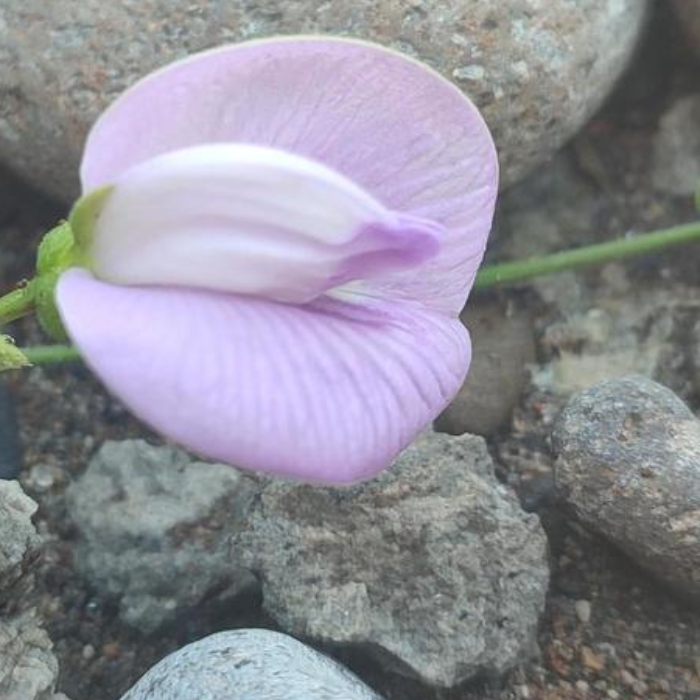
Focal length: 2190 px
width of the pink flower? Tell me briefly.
Something like 37 mm.
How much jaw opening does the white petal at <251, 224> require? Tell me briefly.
12 mm or so.
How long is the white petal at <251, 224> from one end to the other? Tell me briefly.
Roughly 28 mm at its longest.
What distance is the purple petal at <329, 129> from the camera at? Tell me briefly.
Somewhere near 190 mm.
